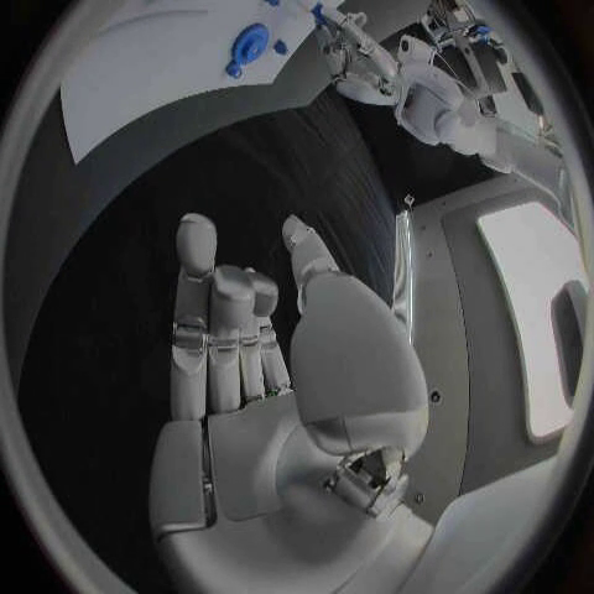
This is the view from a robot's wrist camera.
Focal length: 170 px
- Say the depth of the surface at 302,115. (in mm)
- 1023 millimeters.
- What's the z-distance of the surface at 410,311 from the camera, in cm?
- 155.1 centimeters.
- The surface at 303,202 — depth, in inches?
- 36.7 inches.
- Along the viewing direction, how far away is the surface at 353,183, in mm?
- 1440 millimeters.
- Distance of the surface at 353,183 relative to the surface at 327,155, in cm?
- 40.4 centimeters.
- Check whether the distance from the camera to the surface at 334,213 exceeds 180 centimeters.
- Nope.
